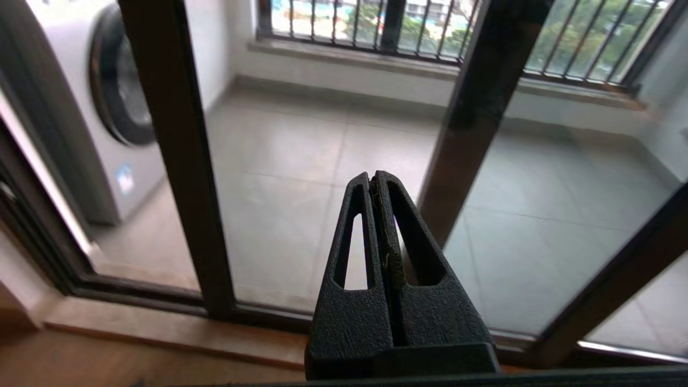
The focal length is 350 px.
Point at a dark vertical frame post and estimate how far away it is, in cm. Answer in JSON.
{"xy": [509, 20], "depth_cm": 41.2}
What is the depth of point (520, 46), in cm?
42.7
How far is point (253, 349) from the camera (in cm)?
92.7
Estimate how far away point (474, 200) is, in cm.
61.3
